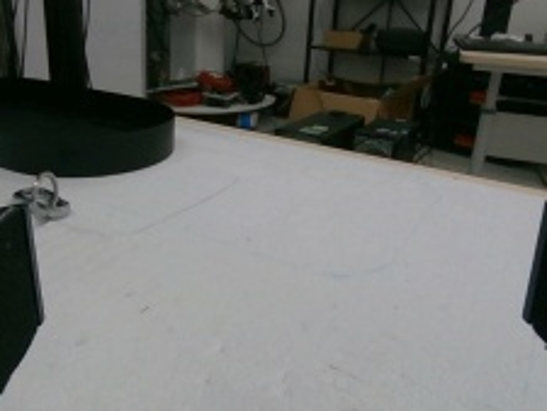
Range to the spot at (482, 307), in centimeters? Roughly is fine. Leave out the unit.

25

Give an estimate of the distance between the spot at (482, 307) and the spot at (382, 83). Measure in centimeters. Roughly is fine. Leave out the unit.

291

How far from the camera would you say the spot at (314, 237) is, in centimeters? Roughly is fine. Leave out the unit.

31

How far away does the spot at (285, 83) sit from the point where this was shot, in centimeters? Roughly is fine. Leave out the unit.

367

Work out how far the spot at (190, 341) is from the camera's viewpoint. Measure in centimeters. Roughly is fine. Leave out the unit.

21

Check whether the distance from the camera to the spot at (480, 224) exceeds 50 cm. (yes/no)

no

